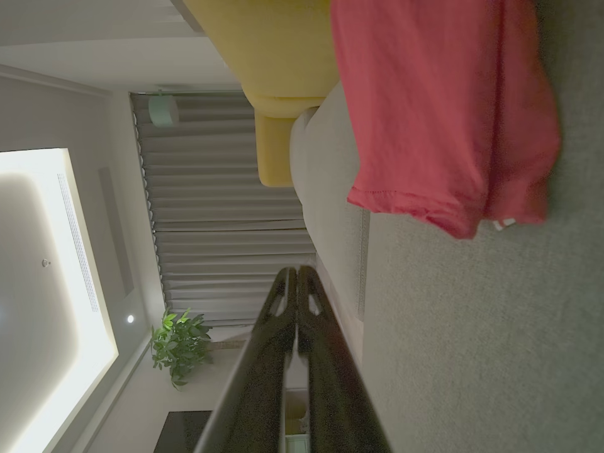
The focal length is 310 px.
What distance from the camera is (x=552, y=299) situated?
12.7 cm

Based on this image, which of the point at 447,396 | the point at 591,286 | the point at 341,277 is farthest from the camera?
the point at 341,277

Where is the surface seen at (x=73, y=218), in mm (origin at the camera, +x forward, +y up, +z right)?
(2753, 74, -2084)

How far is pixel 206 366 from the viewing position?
11.151 feet

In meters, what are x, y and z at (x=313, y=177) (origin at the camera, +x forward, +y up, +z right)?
(0.971, 0.149, 0.035)

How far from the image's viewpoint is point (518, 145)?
0.439ft

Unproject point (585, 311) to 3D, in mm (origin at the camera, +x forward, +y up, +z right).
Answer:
(113, -32, 107)

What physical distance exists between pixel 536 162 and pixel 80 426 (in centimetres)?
344.8

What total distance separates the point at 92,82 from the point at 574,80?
3.476 m

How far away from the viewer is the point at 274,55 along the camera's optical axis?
0.714 metres

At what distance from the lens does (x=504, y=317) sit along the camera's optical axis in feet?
0.498

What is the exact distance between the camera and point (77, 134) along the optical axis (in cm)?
284.5

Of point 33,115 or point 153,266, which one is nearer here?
point 33,115

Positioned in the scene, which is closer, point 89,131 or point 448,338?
point 448,338

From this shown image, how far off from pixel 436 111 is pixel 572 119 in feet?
0.181

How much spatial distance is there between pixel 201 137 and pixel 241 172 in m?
0.580

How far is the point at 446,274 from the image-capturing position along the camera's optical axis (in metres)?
0.202

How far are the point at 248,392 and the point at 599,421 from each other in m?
0.134

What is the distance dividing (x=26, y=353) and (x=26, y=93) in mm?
1976

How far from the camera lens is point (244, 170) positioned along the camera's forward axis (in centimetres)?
363.4

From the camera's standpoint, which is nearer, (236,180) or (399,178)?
(399,178)

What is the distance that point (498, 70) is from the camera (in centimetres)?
13.0

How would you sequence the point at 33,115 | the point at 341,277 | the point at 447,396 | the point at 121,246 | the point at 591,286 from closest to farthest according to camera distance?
1. the point at 591,286
2. the point at 447,396
3. the point at 341,277
4. the point at 33,115
5. the point at 121,246
